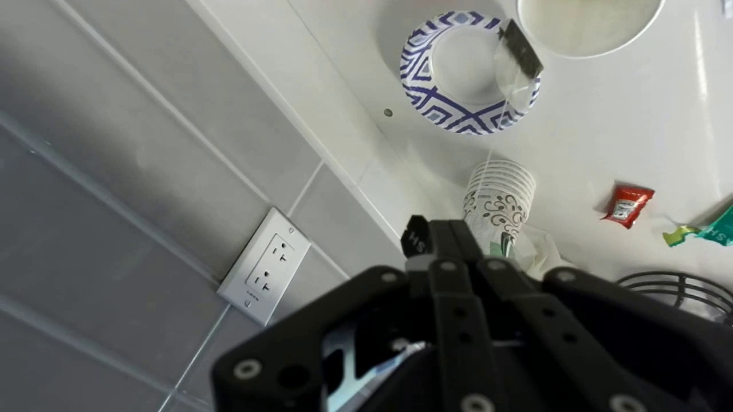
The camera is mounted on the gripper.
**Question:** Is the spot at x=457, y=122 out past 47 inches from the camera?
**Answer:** No.

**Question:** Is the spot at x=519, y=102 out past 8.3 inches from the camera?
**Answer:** Yes.

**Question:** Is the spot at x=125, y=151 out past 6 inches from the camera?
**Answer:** Yes.

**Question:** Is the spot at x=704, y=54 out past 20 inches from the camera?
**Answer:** No.

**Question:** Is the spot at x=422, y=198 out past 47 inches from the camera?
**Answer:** No.

